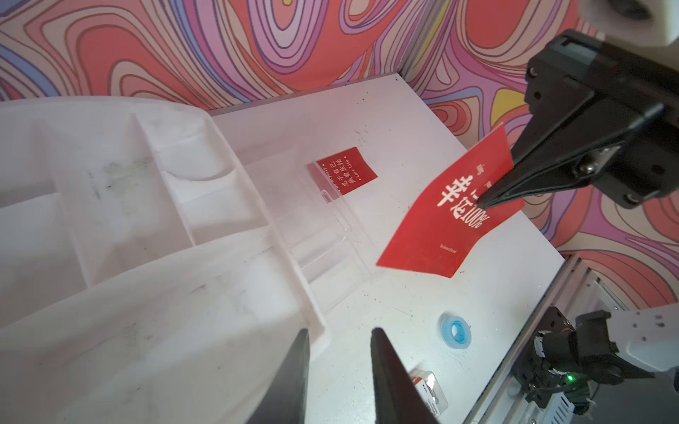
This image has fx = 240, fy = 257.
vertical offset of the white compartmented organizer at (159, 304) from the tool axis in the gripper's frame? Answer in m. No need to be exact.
down 0.05
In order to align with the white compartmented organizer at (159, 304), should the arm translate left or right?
left
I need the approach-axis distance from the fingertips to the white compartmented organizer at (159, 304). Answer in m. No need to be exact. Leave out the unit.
0.06
